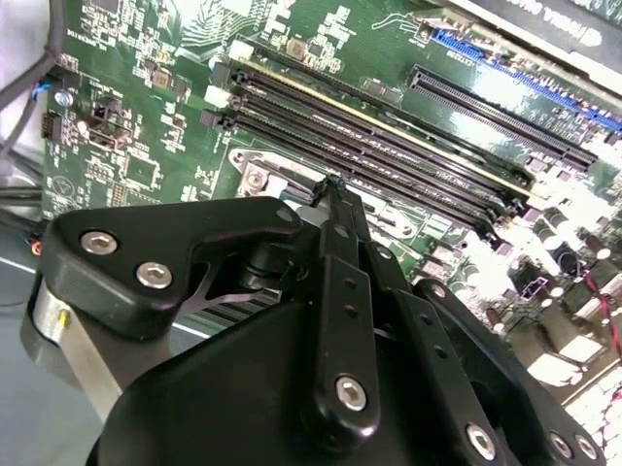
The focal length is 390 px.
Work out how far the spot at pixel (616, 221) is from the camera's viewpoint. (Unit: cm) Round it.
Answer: 19 cm
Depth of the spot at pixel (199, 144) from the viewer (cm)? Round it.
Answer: 19 cm
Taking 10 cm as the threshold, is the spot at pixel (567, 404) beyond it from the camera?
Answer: yep
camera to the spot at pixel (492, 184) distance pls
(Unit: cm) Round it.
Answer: 18 cm
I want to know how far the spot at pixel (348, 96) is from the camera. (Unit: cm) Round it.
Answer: 17 cm
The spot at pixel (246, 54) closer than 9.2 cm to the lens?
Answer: nope
